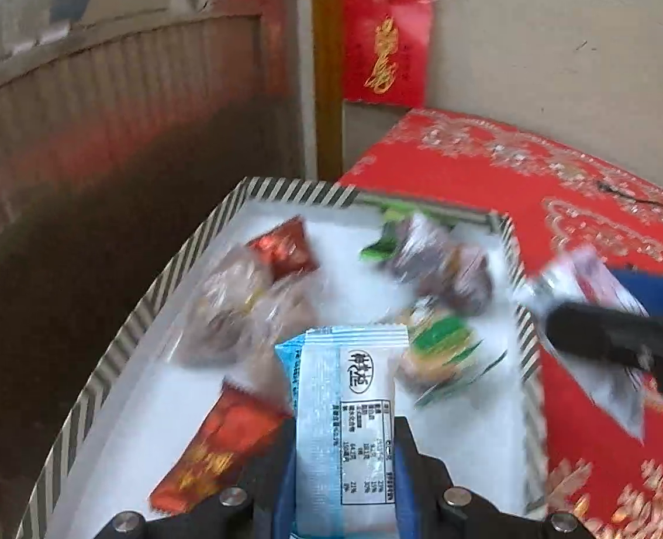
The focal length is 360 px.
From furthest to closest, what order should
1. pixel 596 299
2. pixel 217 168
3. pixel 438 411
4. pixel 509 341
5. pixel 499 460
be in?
1. pixel 217 168
2. pixel 509 341
3. pixel 438 411
4. pixel 499 460
5. pixel 596 299

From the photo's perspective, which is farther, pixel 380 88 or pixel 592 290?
pixel 380 88

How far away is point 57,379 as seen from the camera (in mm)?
273

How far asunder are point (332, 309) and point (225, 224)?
118mm

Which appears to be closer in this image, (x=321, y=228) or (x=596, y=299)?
(x=596, y=299)

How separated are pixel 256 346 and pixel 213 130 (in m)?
0.388

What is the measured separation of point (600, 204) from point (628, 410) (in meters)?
0.419

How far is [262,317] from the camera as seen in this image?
179 millimetres

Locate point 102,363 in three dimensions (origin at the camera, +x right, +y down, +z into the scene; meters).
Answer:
(-0.122, 0.044, 0.158)

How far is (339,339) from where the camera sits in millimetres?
120

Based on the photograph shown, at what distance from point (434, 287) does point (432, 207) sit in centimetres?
8.9

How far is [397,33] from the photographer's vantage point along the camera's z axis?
1.908ft

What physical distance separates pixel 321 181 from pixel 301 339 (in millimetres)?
687

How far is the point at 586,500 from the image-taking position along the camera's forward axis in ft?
0.411

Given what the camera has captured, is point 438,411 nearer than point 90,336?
Yes

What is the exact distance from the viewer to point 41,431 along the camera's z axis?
248 millimetres

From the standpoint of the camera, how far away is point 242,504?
67 millimetres

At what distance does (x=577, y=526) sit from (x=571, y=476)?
0.417 feet

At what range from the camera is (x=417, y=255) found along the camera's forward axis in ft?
0.680

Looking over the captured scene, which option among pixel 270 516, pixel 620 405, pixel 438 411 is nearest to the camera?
pixel 270 516

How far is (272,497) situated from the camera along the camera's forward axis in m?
0.072

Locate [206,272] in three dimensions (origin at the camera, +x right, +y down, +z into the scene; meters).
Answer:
(-0.091, 0.000, 0.252)

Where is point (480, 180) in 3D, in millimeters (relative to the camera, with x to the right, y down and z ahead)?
(173, -111, 392)
